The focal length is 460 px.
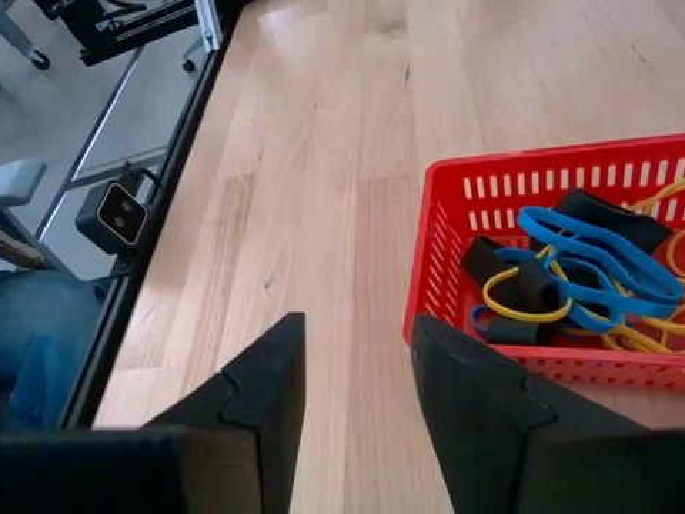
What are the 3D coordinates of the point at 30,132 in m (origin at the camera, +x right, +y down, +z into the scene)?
(-2.067, -0.827, 2.950)

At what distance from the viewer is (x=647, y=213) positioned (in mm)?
240

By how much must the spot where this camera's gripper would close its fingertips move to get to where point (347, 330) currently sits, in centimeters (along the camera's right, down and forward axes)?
(-0.3, 2.7, 17.6)

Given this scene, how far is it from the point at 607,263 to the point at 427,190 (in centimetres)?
9.3

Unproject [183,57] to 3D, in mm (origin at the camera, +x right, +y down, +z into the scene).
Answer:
(-932, -1163, 2653)

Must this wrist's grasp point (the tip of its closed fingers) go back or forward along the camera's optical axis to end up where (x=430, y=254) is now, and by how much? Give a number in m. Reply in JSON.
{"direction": "forward", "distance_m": 0.126}

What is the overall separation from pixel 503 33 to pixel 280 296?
0.30 m

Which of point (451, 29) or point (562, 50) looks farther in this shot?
point (451, 29)

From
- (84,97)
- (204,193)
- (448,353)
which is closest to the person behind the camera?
(448,353)

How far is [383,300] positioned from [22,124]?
12.102ft

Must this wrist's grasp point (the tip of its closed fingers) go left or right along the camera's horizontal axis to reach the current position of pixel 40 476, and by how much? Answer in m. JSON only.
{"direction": "left", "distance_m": 0.028}

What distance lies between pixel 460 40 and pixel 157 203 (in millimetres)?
315

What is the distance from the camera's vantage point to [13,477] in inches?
1.33

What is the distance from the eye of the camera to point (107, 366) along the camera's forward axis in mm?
340

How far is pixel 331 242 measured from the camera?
33.3 cm

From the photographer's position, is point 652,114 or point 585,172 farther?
point 652,114

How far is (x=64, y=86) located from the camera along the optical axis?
3.22 metres

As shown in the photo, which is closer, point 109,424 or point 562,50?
point 109,424

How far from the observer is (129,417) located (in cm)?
30.4

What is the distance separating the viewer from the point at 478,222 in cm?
27.9

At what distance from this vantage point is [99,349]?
0.34 m

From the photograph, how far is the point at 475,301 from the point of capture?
265 mm

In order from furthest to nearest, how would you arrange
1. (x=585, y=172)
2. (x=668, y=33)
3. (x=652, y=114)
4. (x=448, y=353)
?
(x=668, y=33) > (x=652, y=114) > (x=585, y=172) > (x=448, y=353)

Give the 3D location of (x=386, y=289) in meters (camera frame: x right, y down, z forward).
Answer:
(0.027, 0.020, 0.294)

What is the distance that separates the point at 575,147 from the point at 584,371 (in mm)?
109

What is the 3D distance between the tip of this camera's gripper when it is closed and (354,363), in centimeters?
16.7

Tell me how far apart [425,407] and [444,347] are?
0.02m
